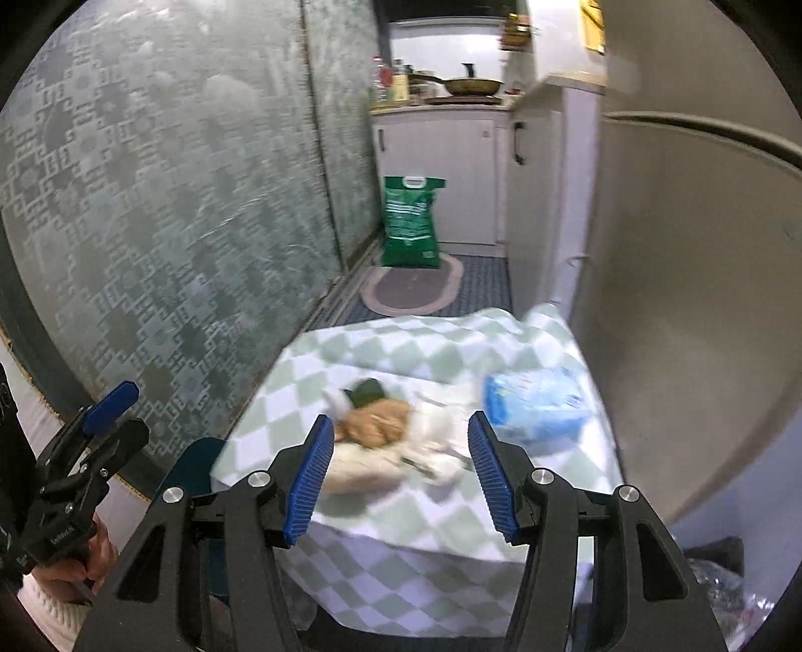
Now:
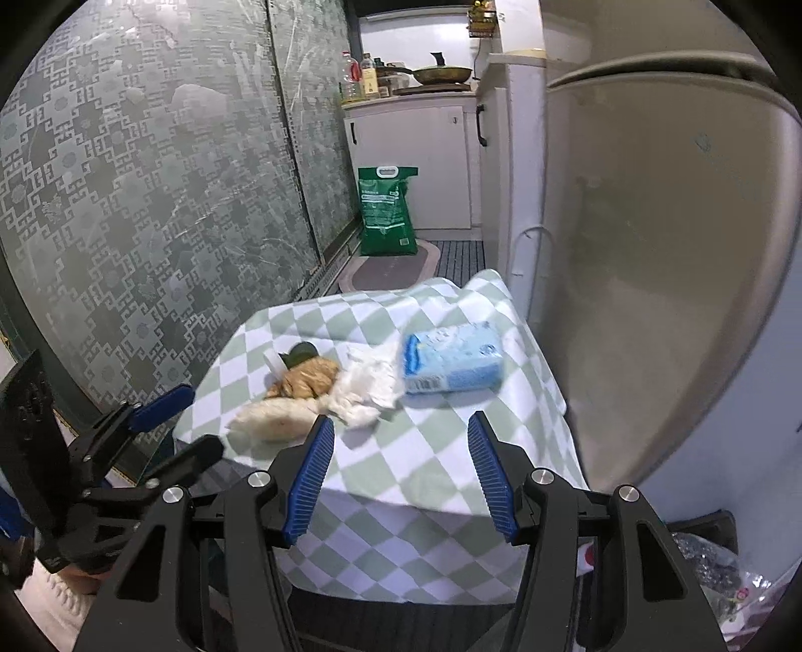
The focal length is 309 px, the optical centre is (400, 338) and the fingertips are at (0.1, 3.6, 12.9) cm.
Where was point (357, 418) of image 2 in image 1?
[442, 470]
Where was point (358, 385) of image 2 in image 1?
[436, 432]
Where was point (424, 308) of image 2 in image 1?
[495, 346]
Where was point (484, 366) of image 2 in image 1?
[572, 418]
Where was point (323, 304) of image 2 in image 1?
[379, 331]
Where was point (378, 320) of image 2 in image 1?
[446, 357]
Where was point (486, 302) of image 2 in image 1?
[556, 343]
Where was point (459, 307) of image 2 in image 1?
[533, 348]
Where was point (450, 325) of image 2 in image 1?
[529, 369]
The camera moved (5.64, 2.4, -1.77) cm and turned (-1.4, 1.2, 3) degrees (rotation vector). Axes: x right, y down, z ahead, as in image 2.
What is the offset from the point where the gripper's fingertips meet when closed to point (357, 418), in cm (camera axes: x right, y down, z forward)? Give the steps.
Same point in image 1: (442, 470)
Lens distortion: small
With the camera's turn undone = (442, 470) rotated by (1.4, -1.2, -3) degrees = (442, 459)
Disparity in x = 442 - 357 = 85 px
Pixels from centre = 442 - 400 = 42 px
Depth = (focal length * move right - pixels from centre * move ahead) / disparity = (309 * 5.64 - 42 * (-1.77)) / 85 = (1742.76 - (-74.34)) / 85 = 1817.1 / 85 = 21.4 cm
Right of the camera = (x - centre x) * depth / focal length = (357 - 400) * 21.4 / 309 = -3.0 cm
Down from the camera = (y - centre y) * depth / focal length = (418 - 338) * 21.4 / 309 = 5.5 cm
Offset = (right, down, depth) - fingertips = (-3.0, 5.5, 21.4) - (0.1, 3.6, 12.9) = (-3.1, 1.9, 8.5) cm
If I closed now, would that point be between the fingertips? no
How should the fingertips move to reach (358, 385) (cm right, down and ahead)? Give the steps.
Same point in image 1: (436, 432)
Lens distortion: small
With the camera's turn undone = (436, 432) rotated by (1.4, -1.2, -3) degrees = (434, 422)
Disparity in x = 434 - 358 = 76 px
Pixels from centre = 434 - 400 = 34 px
Depth = (focal length * move right - pixels from centre * move ahead) / disparity = (309 * 5.64 - 34 * (-1.77)) / 76 = (1742.76 - (-60.18)) / 76 = 1802.94 / 76 = 23.7 cm
Right of the camera = (x - centre x) * depth / focal length = (358 - 400) * 23.7 / 309 = -3.2 cm
Down from the camera = (y - centre y) * depth / focal length = (385 - 338) * 23.7 / 309 = 3.6 cm
Offset = (right, down, depth) - fingertips = (-3.2, 3.6, 23.7) - (0.1, 3.6, 12.9) = (-3.3, 0.0, 10.8) cm
If I closed now, would that point be between the fingertips? no
